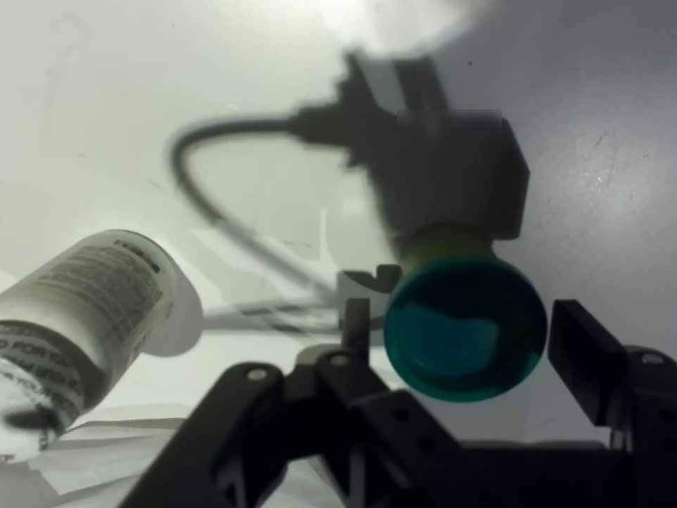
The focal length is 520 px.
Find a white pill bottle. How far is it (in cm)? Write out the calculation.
Position in the image: (76, 311)
Endpoints: (6, 290), (99, 403)
Size in the image = sqrt((99 - 6)^2 + (403 - 290)^2) = 146 px
Actual size: about 4.5 cm
Depth = focal length * actual size / size in the image = 520 * 4.5 / 146 = 16.0 cm
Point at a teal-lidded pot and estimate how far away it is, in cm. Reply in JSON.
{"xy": [465, 328], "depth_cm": 16.2}
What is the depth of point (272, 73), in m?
0.184
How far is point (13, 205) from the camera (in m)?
0.210
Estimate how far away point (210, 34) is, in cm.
18.0
